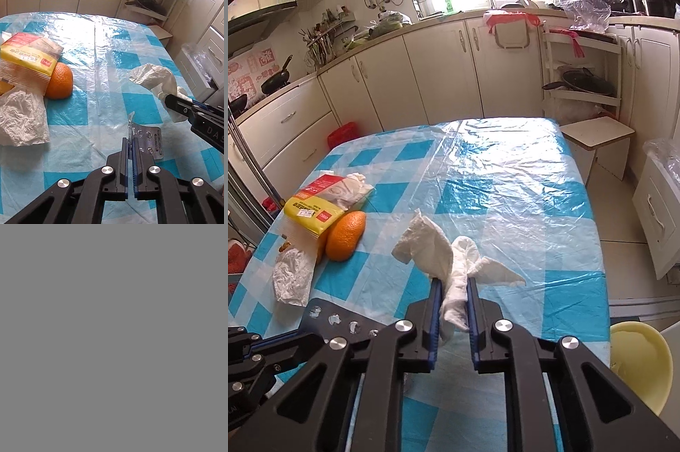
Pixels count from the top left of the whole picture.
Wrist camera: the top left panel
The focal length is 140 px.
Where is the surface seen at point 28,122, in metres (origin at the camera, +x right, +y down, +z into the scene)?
(-0.092, 0.012, 0.136)

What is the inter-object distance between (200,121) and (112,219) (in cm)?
13.2

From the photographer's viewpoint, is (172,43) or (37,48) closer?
(37,48)

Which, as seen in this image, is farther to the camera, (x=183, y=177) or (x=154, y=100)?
(x=154, y=100)

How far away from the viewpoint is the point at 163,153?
0.177 meters

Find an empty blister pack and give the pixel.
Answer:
(150, 140)

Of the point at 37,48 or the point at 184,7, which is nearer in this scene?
the point at 37,48

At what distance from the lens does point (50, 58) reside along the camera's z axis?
0.591 ft

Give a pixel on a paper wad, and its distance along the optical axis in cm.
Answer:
[19,115], 13.2 cm

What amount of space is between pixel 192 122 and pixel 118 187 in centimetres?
8.9

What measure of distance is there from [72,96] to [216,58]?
766 millimetres

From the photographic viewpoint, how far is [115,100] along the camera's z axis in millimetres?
208

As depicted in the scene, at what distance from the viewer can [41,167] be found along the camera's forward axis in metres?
0.133

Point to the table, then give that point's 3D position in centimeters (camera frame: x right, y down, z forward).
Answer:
(21, 170), at (-10.2, 6.5, 12.3)

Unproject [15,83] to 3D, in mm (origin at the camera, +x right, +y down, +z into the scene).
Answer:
(-115, -32, 137)

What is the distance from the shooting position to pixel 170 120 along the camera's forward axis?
0.695 feet

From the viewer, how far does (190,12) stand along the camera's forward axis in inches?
26.94

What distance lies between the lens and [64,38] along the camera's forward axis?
0.261 metres

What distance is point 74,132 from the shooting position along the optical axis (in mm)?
166

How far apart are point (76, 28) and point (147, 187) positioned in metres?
0.347
